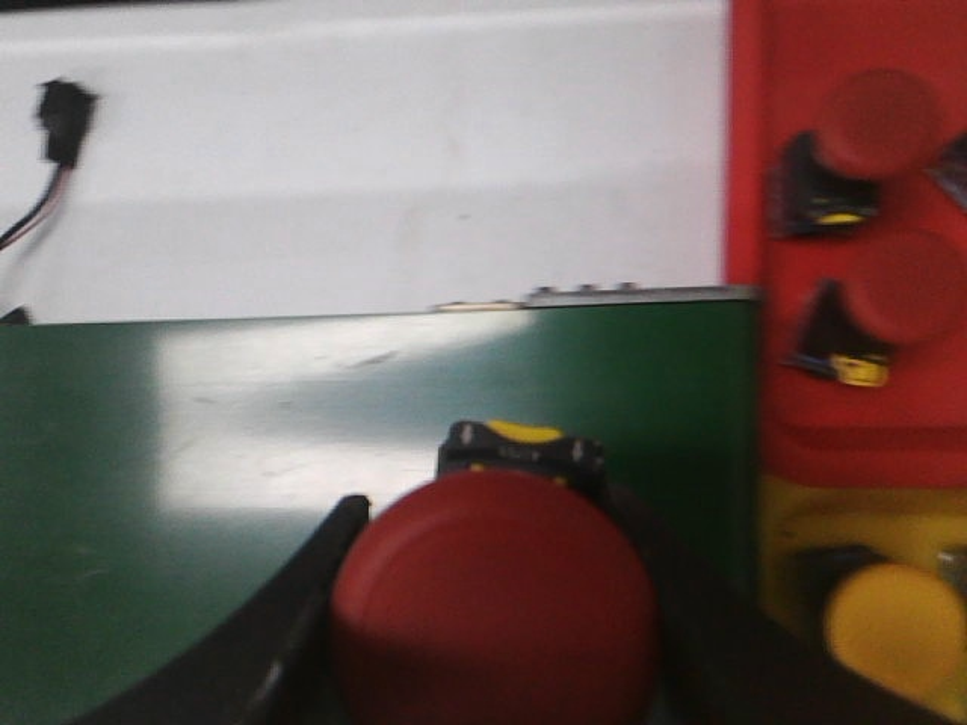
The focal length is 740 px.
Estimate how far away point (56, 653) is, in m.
0.255
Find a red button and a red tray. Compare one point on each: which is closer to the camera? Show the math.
Red button: pixel (878, 124), depth ≈ 24.1 cm
Red tray: pixel (831, 434), depth ≈ 28.6 cm
Depths: 24.1 < 28.6
Answer: red button
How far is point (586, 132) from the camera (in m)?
0.338
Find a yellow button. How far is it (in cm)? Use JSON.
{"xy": [895, 626], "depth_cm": 21.7}
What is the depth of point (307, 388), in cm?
25.8
